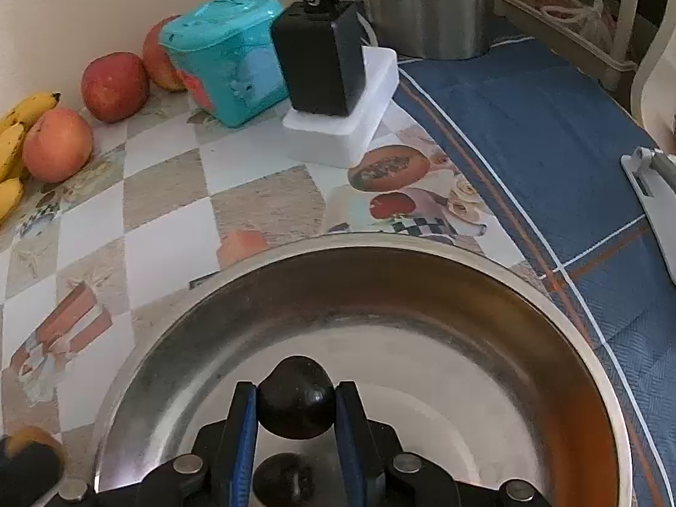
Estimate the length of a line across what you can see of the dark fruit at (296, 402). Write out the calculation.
Real size ≈ 2.8 cm
Edges: (296, 355), (296, 440)
Size in pixels = 440 - 355 = 85 px
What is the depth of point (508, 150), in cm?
20.7
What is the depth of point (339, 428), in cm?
11.0
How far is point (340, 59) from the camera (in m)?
0.17
